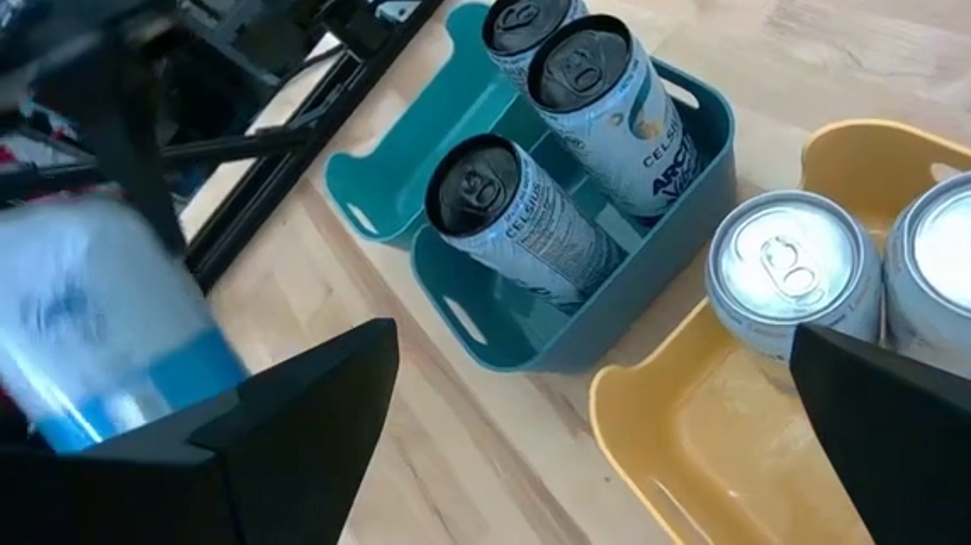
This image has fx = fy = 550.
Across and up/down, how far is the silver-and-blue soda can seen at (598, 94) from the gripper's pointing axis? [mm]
13 millimeters right; 32 millimeters up
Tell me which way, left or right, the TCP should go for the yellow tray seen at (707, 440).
right
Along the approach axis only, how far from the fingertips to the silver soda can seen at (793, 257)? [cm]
roughly 10 centimeters
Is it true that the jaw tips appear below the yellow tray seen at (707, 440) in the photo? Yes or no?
no
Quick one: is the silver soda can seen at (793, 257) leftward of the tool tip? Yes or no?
no
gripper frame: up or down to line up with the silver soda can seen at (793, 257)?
down
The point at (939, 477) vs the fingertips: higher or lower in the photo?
lower
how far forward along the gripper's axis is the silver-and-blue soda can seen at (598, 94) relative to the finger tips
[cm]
roughly 15 centimeters
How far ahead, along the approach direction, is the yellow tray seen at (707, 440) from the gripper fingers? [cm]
roughly 15 centimeters
